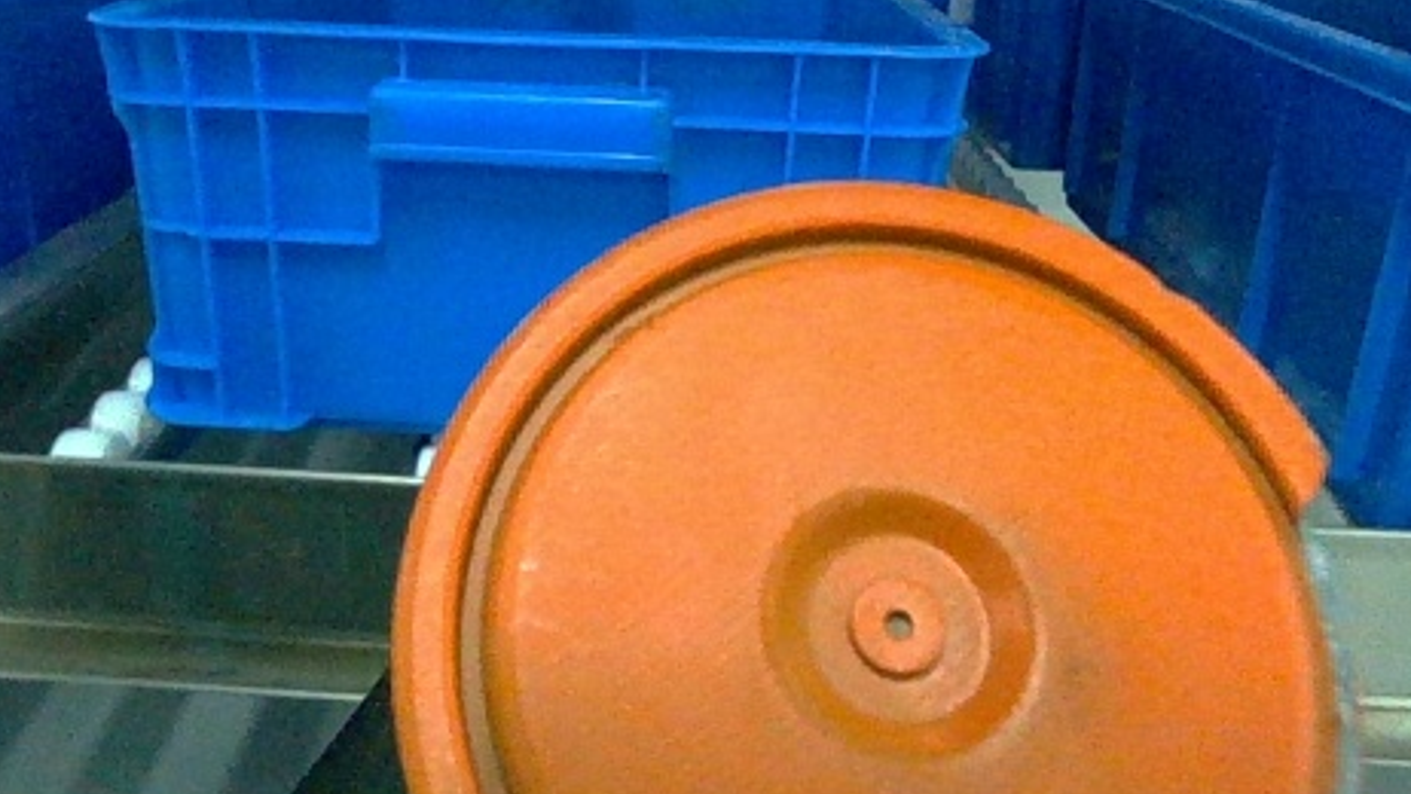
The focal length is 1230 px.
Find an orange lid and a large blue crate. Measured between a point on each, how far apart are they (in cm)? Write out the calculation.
Orange lid: at (862, 670), depth ≈ 6.4 cm
Large blue crate: at (395, 129), depth ≈ 42.2 cm
Gap across the image ≈ 12.6 cm
Depth gap = 42.2 - 6.4 = 35.8 cm
Straight-line distance = √(gap across the image² + depth gap²) = √(12.6² + 35.8²) = 38.0 cm
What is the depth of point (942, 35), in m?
0.455
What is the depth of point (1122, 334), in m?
0.065
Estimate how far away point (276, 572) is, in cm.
44.8
